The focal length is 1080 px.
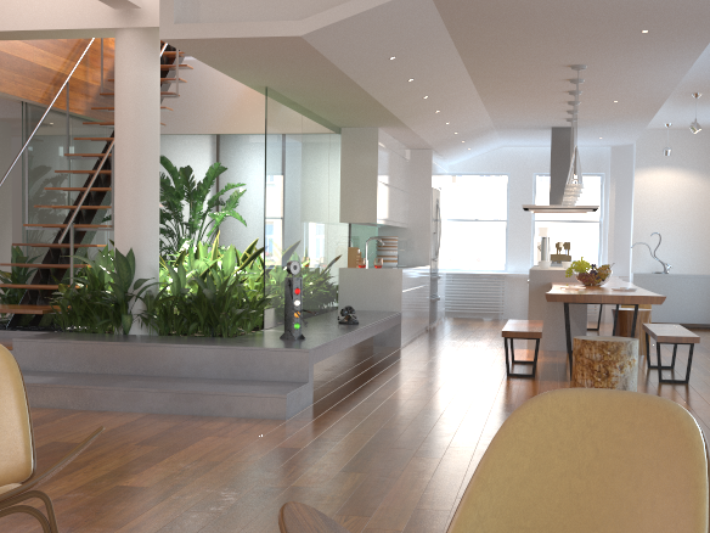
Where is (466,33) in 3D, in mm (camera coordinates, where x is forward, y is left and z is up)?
(7613, -770, 1612)

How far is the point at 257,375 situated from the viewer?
7021 millimetres

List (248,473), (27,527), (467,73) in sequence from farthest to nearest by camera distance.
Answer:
(467,73) → (248,473) → (27,527)

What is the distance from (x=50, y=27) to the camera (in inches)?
311

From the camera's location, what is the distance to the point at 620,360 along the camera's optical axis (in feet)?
25.1

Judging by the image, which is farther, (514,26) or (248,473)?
(514,26)

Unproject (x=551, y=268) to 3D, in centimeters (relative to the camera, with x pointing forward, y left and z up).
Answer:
(1199, -217, -3)

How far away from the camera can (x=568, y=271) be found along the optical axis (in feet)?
33.5

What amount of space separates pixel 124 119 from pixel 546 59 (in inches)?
130

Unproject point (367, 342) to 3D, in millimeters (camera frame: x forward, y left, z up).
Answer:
(10917, -128, -773)

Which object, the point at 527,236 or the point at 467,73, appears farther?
the point at 527,236

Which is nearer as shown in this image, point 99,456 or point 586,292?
point 99,456

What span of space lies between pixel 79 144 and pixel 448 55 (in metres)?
4.23

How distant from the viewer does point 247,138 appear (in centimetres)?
1217

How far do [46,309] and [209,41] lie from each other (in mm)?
2567

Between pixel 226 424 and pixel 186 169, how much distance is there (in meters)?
5.71

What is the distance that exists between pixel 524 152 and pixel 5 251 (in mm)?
7696

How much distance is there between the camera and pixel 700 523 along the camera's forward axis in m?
2.05

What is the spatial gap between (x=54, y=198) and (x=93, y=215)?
994mm

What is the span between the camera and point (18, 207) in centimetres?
1283

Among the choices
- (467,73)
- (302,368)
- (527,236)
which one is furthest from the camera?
(527,236)

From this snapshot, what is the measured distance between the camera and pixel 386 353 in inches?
414

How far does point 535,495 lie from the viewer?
2.27 metres
